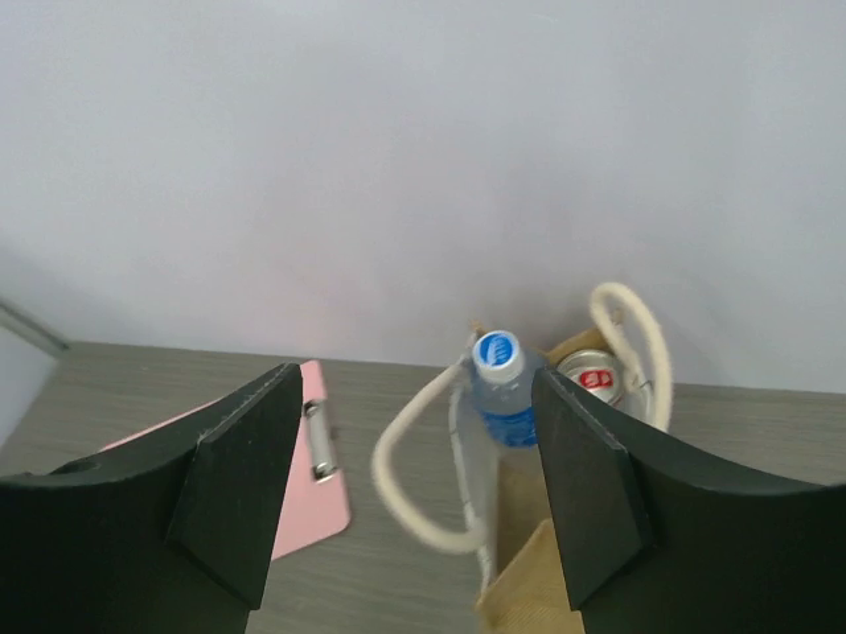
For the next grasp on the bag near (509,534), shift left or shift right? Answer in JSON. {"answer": "right"}
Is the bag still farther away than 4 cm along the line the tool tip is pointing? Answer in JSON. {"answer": true}
